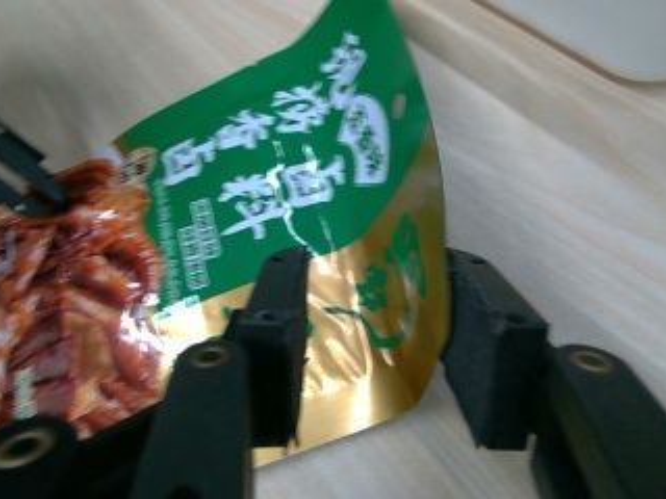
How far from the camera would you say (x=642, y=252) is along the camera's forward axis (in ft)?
0.454

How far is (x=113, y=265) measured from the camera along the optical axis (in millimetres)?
183

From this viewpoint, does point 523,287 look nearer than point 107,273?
Yes

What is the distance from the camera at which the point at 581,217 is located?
147 millimetres

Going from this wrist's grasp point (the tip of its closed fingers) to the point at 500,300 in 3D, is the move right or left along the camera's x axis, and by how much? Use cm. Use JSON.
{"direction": "right", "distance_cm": 2.2}

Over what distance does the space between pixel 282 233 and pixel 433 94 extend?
3.22 inches

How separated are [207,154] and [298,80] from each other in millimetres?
50

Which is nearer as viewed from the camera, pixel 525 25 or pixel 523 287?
pixel 523 287

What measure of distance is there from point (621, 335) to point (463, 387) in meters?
0.074

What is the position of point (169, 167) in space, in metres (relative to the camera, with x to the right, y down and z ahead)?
(-0.070, -0.035, 0.193)

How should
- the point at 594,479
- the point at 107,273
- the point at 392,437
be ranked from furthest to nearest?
the point at 107,273 → the point at 392,437 → the point at 594,479

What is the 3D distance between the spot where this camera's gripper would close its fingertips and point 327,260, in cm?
5.1

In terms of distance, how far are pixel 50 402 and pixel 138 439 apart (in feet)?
0.441

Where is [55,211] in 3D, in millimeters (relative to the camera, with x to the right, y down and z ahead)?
(-126, -18, 203)

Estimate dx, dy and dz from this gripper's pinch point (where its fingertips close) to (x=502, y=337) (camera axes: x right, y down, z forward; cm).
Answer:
(1.9, 0.8, -4.0)

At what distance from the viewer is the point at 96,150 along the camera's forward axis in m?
0.227

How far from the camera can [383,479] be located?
0.449 feet

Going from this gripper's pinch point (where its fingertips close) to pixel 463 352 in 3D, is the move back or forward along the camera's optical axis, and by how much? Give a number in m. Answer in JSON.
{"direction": "back", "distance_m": 0.025}

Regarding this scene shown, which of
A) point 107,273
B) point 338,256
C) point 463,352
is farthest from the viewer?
point 107,273

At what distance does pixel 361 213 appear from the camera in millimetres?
165

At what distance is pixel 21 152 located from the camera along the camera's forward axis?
19.4 cm

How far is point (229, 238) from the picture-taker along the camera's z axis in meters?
0.173

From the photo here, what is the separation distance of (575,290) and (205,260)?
0.419 ft

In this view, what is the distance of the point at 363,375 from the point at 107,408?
9.5 centimetres

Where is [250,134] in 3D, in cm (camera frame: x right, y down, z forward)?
(-3.4, -4.8, 18.8)

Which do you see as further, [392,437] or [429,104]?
[429,104]

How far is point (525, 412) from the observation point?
7.6 cm
